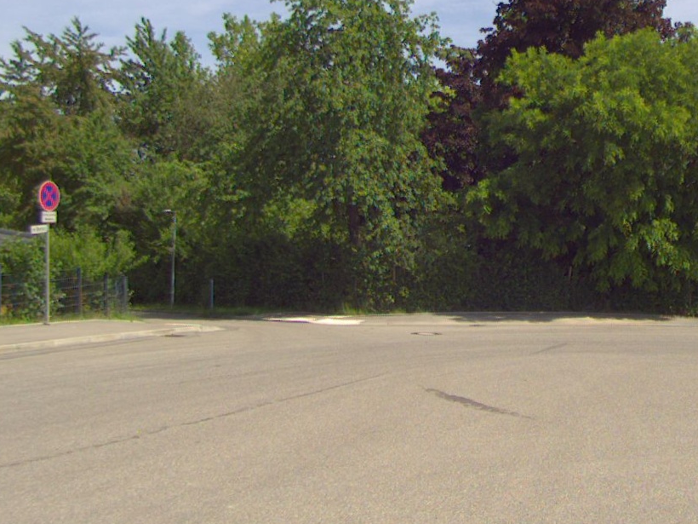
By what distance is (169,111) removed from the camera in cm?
4676

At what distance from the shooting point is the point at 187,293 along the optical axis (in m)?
37.8

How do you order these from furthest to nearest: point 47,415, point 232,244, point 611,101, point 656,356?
point 232,244 > point 611,101 > point 656,356 > point 47,415

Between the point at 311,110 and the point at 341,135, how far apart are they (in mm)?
1629

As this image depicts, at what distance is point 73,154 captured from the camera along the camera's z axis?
4431 cm

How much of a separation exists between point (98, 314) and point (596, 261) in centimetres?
1580

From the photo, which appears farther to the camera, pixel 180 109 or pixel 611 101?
pixel 180 109

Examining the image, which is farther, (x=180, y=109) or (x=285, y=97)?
(x=180, y=109)

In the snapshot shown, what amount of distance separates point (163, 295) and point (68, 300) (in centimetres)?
1769

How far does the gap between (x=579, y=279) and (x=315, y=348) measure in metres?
15.0

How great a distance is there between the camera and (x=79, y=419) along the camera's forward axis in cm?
814

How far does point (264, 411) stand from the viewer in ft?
27.8

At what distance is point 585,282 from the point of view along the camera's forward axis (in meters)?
28.1

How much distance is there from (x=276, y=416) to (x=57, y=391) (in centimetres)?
288

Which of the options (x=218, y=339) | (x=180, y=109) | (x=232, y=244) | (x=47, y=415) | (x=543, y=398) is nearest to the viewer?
(x=47, y=415)

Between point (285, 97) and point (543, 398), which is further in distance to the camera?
point (285, 97)

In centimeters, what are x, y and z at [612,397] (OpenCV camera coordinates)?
(318, 157, 984)

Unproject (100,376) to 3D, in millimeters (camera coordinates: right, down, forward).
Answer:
(-3179, 1416, 11145)

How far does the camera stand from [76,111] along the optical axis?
45.2 metres

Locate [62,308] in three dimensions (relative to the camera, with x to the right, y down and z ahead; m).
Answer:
(-6.60, 1.05, 20.19)

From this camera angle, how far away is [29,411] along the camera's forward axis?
334 inches

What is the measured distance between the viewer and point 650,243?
26.3 meters

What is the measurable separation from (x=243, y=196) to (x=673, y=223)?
14.1 m
